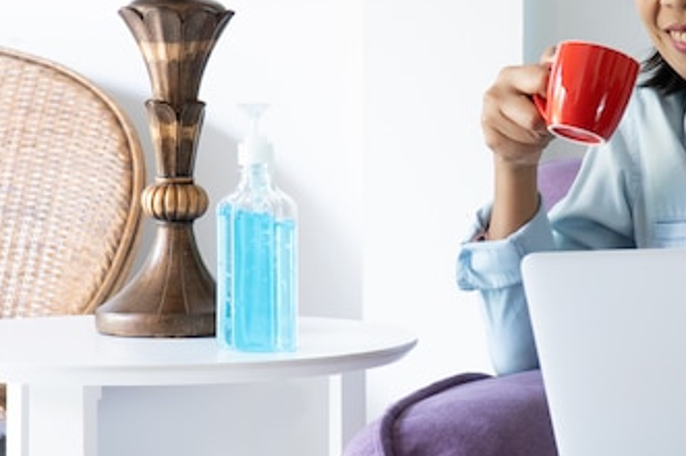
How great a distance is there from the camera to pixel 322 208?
2284mm

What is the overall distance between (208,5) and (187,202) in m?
0.20

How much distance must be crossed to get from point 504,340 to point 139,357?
0.32 metres

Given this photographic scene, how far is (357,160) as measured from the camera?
2264 millimetres

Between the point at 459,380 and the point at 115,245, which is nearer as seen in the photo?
the point at 459,380

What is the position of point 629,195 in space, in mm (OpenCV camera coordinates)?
(259, -29, 1448)

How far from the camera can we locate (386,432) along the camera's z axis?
1.16 metres

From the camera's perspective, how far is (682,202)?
140cm

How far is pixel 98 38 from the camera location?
2.36m

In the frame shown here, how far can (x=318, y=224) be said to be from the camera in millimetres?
2289

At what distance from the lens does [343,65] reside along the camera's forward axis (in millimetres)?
2260

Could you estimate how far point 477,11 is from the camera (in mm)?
2013

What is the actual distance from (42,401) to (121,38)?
3.44 feet

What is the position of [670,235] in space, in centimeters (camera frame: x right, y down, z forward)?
(29, 1, 141)

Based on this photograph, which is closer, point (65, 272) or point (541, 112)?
point (541, 112)

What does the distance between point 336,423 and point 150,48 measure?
1.38 feet

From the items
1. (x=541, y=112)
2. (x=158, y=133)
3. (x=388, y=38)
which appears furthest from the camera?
(x=388, y=38)

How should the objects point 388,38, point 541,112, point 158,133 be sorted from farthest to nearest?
point 388,38
point 158,133
point 541,112

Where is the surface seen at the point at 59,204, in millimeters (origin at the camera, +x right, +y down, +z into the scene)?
(-372, -32, 2147)

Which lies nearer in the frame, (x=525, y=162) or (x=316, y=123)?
(x=525, y=162)

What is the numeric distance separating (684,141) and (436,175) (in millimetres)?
653

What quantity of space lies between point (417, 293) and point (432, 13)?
0.36 metres

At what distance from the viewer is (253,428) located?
233 centimetres
